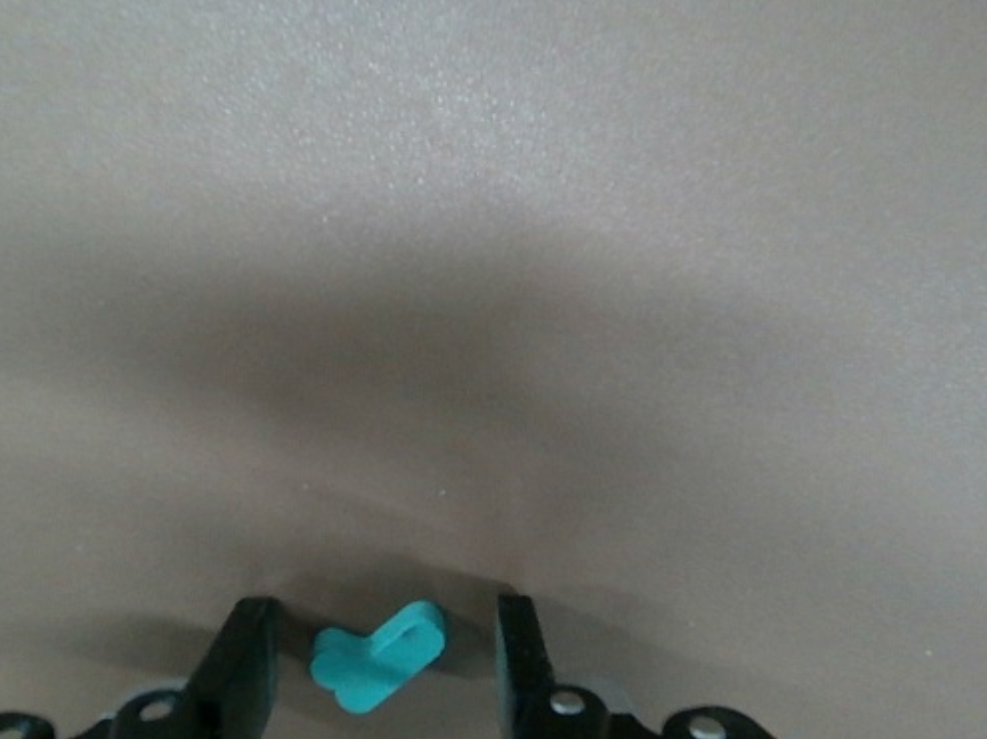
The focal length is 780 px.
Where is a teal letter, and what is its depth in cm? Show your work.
Location: (377, 656)
Edge pixels: (313, 680), (445, 640)
Span in pixels = sqrt((445 - 313)^2 + (680 - 640)^2) = 138 px
Real span ≈ 2.7 cm
Distance = focal length * real span / span in pixels = 780 * 2.7 / 138 = 15.3 cm
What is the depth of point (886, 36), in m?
0.141
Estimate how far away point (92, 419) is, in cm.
14.7
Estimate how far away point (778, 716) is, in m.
0.164
